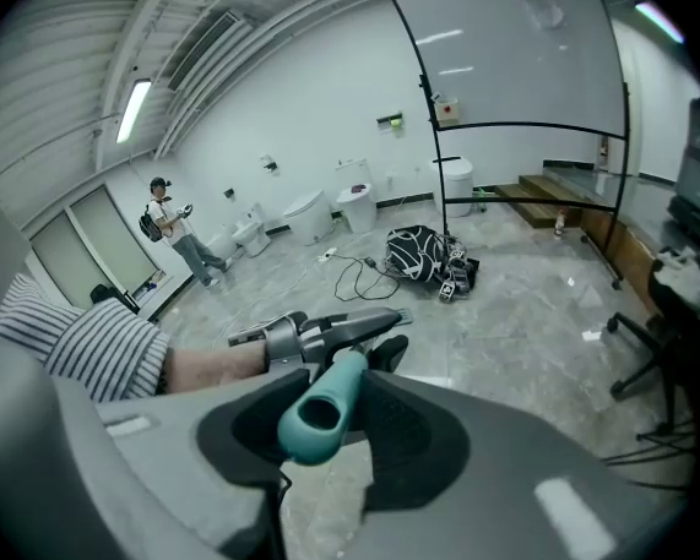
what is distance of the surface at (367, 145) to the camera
Approximately 198.3 cm.
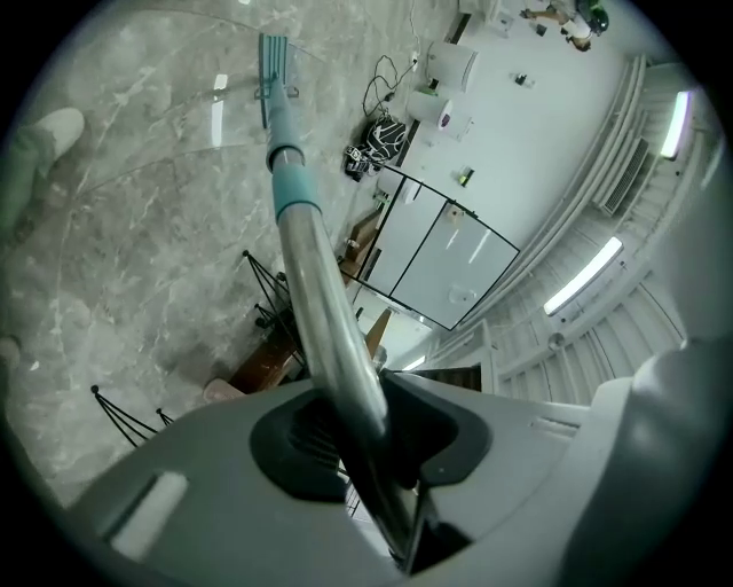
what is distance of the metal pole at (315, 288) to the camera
Approximately 9.6 cm.
